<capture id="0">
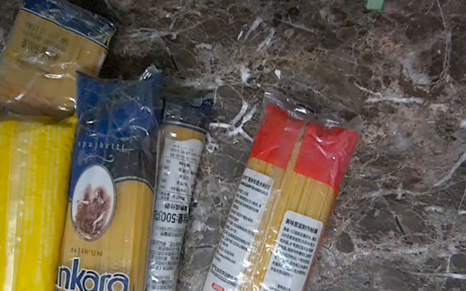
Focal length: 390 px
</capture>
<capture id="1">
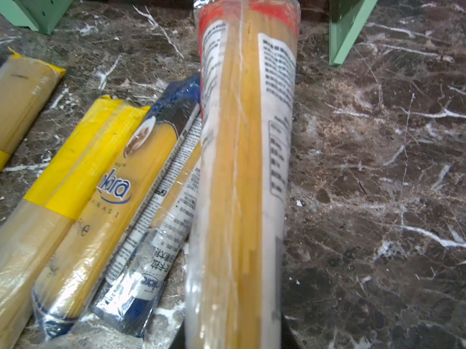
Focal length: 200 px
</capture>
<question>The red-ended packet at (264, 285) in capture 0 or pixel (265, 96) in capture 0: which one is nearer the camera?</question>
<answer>the red-ended packet at (264, 285) in capture 0</answer>
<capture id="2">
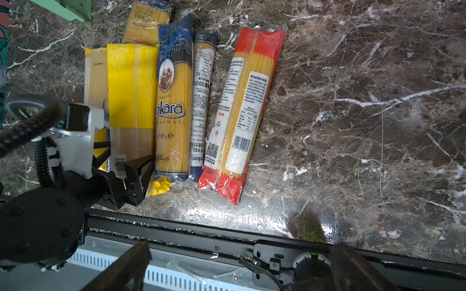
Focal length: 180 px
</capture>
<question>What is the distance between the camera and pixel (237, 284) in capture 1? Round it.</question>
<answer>about 0.07 m</answer>
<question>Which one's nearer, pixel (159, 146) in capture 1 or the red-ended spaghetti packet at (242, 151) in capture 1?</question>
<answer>the red-ended spaghetti packet at (242, 151) in capture 1</answer>
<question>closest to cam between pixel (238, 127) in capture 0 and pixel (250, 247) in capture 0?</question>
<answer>pixel (250, 247) in capture 0</answer>
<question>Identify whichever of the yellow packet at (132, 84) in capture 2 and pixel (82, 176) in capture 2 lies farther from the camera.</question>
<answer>the yellow packet at (132, 84) in capture 2</answer>
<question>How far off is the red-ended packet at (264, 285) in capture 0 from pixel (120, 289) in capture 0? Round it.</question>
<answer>about 0.11 m</answer>
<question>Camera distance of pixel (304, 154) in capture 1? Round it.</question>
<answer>about 0.25 m</answer>
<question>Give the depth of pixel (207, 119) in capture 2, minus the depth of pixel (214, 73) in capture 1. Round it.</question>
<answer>0.26 m</answer>
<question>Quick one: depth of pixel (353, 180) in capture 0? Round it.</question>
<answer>about 0.33 m</answer>
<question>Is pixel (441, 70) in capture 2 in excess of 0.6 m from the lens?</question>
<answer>no</answer>
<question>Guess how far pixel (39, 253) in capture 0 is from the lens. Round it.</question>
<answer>about 0.32 m</answer>
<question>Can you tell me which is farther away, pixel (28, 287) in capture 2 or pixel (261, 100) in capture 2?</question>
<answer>pixel (28, 287) in capture 2</answer>
